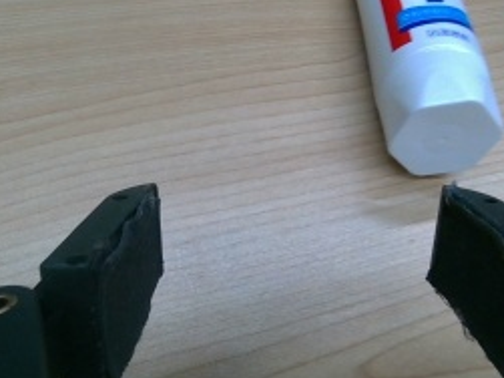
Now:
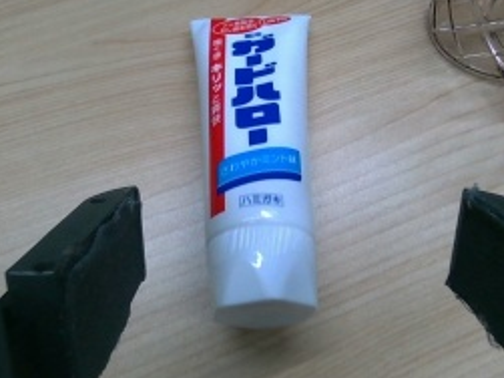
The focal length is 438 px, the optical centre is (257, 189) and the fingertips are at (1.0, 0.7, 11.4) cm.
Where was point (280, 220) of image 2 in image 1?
[466, 50]
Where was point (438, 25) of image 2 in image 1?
out of view
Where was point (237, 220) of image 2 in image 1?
[428, 45]
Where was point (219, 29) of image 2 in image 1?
out of view
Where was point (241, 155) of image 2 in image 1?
[422, 7]
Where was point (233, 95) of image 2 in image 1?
out of view
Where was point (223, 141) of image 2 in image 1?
out of view
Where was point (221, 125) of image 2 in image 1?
out of view
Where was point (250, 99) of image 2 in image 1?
out of view
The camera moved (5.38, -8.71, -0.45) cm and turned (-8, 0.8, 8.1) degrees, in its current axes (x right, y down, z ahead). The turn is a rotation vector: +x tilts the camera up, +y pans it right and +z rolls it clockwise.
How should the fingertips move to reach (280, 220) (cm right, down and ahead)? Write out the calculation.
In image 1: (466, 50)
Lens distortion: small
Without the rotation = (466, 50) rotated by (8, -0.8, -8.1) degrees = (444, -50)
Disparity in y = -50 - 220 = -270 px
Pixels from centre = -50 - 189 = -239 px
Depth = (focal length · move down - pixels from centre · move ahead) / disparity = (438 · (-8.71) - (-239) · (-0.45)) / (-270) = (-3814.98 - 107.55) / (-270) = -3922.53 / (-270) = 14.5 cm
Right of the camera = (x - centre x) · depth / focal length = (280 - 257) · 14.5 / 438 = 0.8 cm
Down from the camera = (y - centre y) · depth / focal length = (220 - 189) · 14.5 / 438 = 1.0 cm
From the fingertips = (right, down, depth) - fingertips = (0.8, 1.0, 14.5) - (1.0, 0.7, 11.4) = (-0.2, 0.3, 3.1) cm
Between the fingers? no
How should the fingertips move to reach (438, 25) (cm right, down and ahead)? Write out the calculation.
In image 1: out of view, so can't triangulate
Depth ≈ 20.8 cm
Right of the camera ≈ 8.7 cm
Down from the camera ≈ -7.9 cm
From the fingertips = (right, down, depth) - fingertips = (8.7, -7.9, 20.8) - (1.0, 0.7, 11.4) = (7.7, -8.6, 9.4) cm
Between the fingers? no
